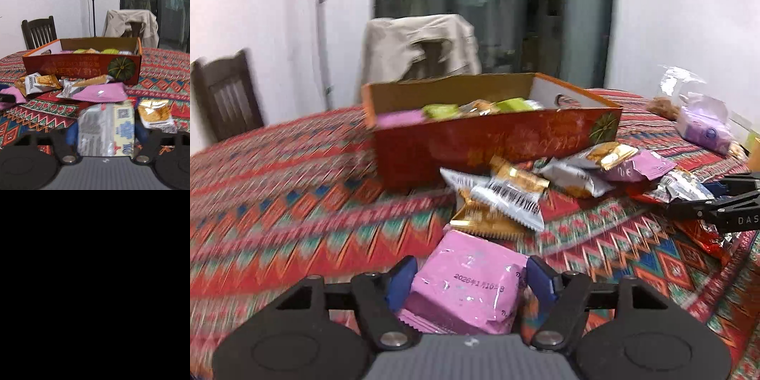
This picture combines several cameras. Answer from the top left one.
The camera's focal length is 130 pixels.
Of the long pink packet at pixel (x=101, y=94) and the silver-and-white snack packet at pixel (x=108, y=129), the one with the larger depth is the long pink packet.
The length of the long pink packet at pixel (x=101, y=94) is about 0.076 m.
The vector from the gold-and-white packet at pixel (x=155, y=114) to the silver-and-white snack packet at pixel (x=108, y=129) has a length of 0.079 m.
